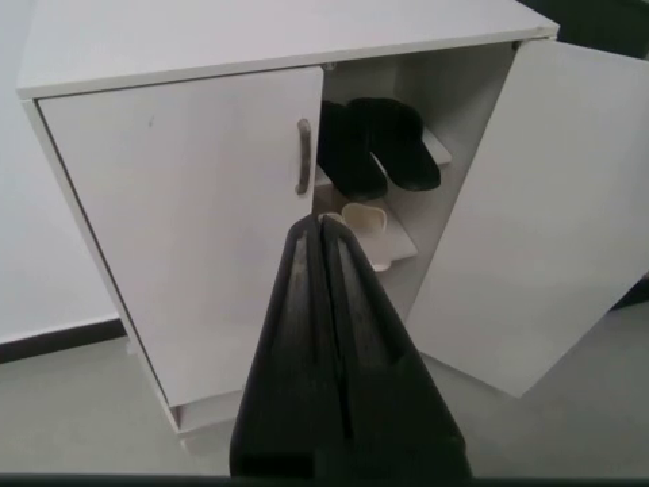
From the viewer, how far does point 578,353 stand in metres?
1.184

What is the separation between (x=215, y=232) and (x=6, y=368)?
80.7 cm

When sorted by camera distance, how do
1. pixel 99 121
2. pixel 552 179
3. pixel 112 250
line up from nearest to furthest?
1. pixel 99 121
2. pixel 112 250
3. pixel 552 179

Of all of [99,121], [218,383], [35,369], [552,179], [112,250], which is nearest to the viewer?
[99,121]

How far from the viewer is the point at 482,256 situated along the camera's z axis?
0.704 m

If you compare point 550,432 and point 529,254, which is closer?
point 529,254

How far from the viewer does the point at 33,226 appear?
73.6cm

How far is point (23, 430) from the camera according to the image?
2.864 feet

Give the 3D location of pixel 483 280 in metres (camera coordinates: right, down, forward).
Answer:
(0.250, 0.059, 0.734)

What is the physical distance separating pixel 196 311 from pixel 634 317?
1224 mm

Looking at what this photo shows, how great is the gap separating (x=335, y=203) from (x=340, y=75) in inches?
8.81

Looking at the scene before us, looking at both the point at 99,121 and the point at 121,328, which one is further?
the point at 121,328

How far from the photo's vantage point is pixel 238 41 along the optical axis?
0.391 meters

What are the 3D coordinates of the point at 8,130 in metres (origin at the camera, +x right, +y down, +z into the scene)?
(-0.461, -0.165, 0.610)

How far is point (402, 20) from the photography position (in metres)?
0.454

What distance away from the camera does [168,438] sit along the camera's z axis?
0.905 metres

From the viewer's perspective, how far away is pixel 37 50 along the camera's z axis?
0.346 meters

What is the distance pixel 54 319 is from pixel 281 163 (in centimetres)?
75.6

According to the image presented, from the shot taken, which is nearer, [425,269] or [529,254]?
[529,254]

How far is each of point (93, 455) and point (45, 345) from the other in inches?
10.84

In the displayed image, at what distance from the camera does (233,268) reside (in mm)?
560

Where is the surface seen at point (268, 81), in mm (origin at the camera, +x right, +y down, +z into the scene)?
(-50, -143, 393)

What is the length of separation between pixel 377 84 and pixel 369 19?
0.349 m
